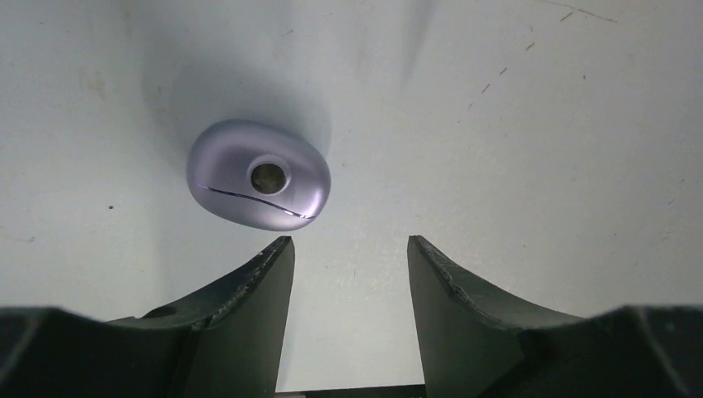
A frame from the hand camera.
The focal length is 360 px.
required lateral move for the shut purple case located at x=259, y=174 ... left
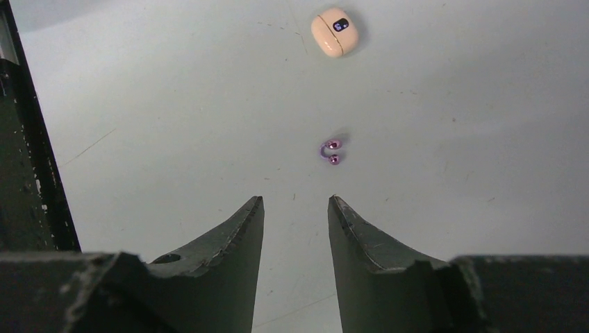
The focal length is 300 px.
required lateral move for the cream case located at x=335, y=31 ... right
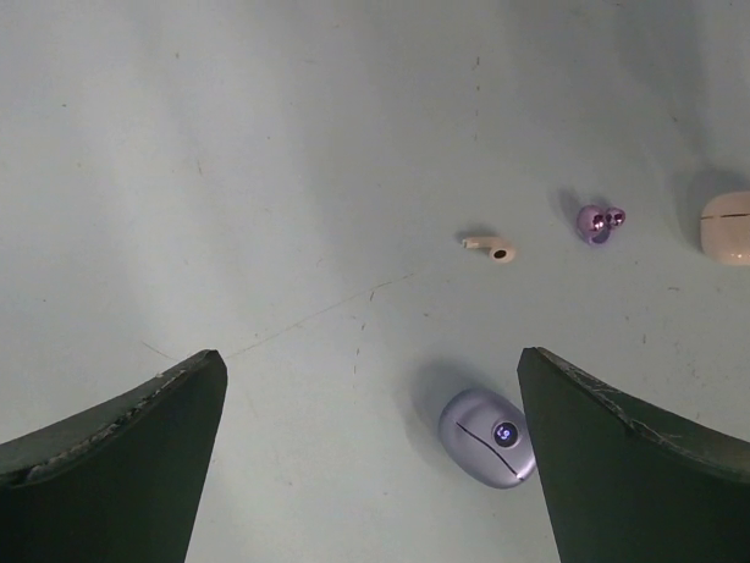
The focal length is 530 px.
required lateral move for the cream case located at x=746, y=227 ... right
